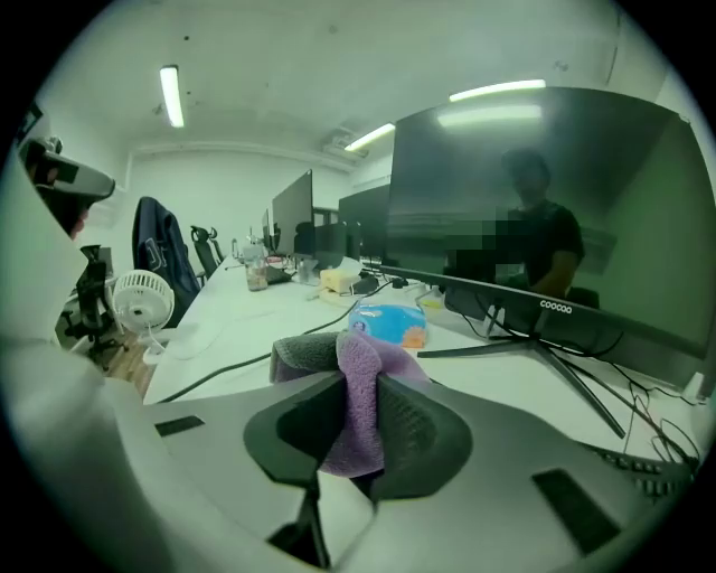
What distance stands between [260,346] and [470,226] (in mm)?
410

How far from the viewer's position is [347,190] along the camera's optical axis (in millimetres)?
4387

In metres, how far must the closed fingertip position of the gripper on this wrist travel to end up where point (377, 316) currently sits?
0.196

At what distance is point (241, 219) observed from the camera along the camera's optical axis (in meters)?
2.999

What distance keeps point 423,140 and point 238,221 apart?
403.1 cm

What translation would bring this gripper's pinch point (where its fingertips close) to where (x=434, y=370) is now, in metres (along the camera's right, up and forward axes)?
(0.113, -0.067, 0.120)

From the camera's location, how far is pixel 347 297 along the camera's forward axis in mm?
549

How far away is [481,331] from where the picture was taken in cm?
31.7

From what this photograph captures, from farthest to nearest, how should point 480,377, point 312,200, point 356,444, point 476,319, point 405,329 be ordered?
point 312,200, point 476,319, point 405,329, point 480,377, point 356,444

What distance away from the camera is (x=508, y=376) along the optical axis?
0.190 m

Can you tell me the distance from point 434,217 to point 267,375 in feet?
1.201

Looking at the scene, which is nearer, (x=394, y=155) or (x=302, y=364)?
(x=302, y=364)

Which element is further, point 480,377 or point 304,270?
point 304,270

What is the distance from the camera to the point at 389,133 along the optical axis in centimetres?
299.8

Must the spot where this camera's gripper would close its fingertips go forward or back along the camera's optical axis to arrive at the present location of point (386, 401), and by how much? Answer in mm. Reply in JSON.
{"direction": "back", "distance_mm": 23}

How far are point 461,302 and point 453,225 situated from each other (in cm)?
20.4

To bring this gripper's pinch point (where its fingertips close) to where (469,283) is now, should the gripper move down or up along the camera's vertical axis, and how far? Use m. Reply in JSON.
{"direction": "up", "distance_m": 0.062}

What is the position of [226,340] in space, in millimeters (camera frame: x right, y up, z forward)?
(-269, -101, 275)

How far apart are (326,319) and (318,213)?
441.5cm

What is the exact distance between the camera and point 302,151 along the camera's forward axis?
10.350 feet

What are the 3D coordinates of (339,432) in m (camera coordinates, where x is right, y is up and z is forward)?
(-0.015, -0.090, 0.088)

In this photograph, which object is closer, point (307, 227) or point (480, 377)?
point (480, 377)

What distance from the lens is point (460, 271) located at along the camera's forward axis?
24.8 centimetres

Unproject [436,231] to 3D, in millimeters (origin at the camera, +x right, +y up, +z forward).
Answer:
(128, 102, 272)

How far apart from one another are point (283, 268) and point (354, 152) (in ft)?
13.731

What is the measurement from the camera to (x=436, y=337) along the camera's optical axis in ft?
1.041

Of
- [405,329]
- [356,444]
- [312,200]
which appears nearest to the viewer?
[356,444]
